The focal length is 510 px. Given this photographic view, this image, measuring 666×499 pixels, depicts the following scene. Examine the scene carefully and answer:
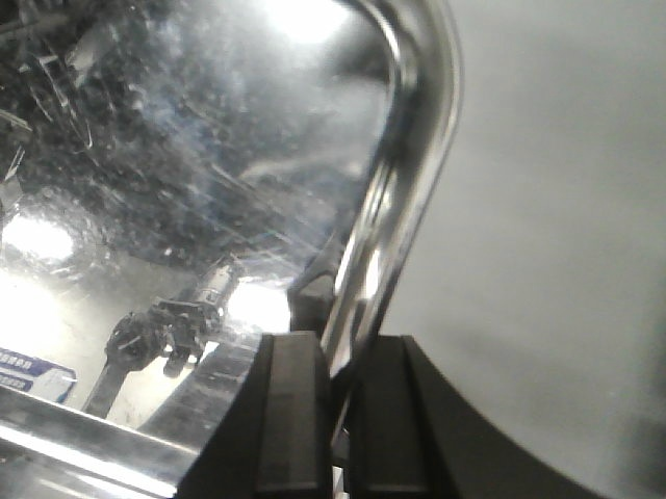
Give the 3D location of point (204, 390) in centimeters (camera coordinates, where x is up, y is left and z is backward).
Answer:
(-5.5, 4.5, -18.0)

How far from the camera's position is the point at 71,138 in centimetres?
16.4

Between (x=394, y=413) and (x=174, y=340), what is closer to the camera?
(x=394, y=413)

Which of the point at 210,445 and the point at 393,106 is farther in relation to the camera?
the point at 393,106

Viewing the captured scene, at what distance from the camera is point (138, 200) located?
6.50 inches

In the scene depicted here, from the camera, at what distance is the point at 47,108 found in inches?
6.45

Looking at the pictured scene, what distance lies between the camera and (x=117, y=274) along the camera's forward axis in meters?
0.17

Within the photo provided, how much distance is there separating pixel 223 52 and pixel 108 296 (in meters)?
0.09

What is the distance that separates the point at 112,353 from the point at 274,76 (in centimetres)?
10.9

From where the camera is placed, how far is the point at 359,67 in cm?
14.3

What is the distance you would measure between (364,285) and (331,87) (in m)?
0.06

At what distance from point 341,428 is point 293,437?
2.4 cm

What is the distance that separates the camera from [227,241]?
6.44 inches

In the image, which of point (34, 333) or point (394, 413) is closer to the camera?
point (394, 413)

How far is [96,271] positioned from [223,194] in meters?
0.05

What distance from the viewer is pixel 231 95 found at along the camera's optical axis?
0.15 metres

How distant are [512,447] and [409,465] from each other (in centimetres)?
1.6

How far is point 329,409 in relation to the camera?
10.0cm

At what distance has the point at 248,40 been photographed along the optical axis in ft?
0.49

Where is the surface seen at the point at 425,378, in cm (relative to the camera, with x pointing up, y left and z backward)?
(-2.7, -1.7, -9.4)

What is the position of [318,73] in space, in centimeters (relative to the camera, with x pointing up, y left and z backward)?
(4.5, 0.4, -14.7)
